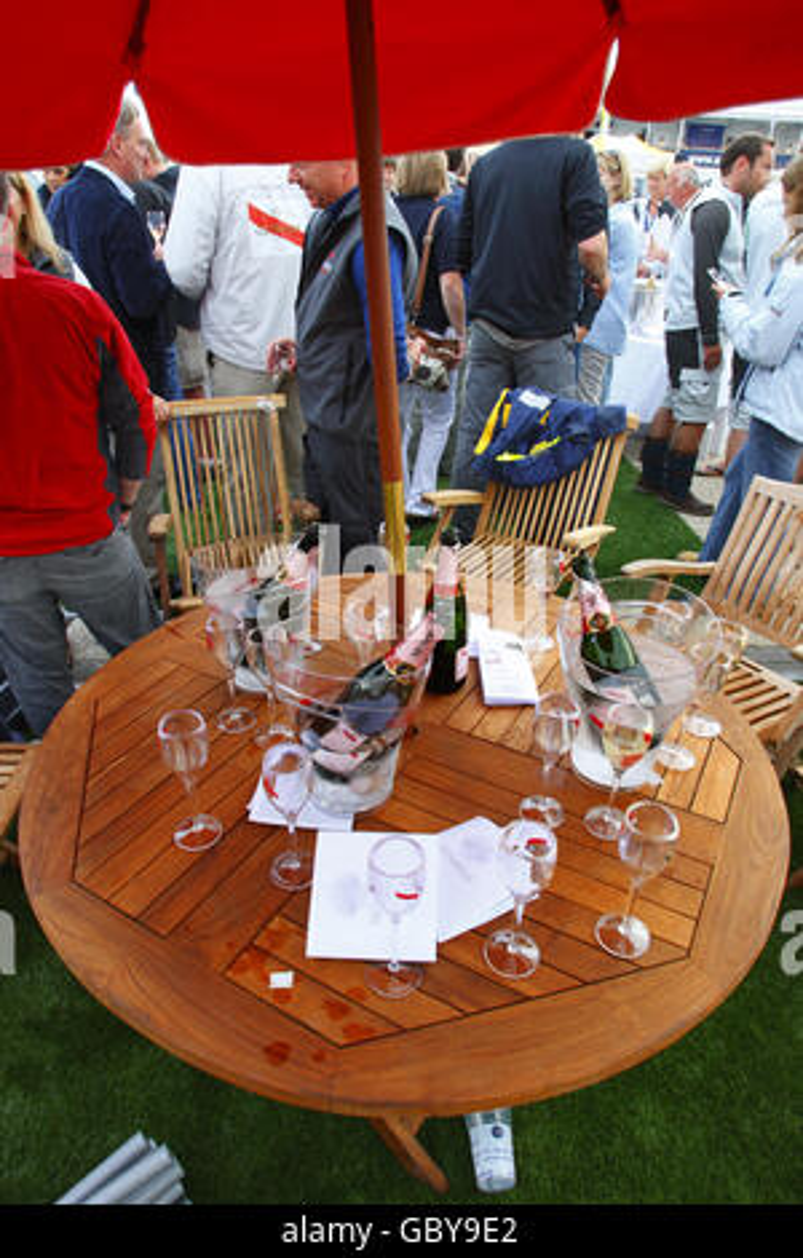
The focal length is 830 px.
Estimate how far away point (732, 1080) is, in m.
1.633
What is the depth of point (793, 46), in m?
1.225
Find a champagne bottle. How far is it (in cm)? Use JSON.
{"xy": [448, 619], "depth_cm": 150.7}
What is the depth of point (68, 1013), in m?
1.695
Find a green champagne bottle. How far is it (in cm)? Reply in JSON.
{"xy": [370, 705], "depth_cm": 118.4}
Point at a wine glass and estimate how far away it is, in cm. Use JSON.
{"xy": [523, 887], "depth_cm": 106.5}
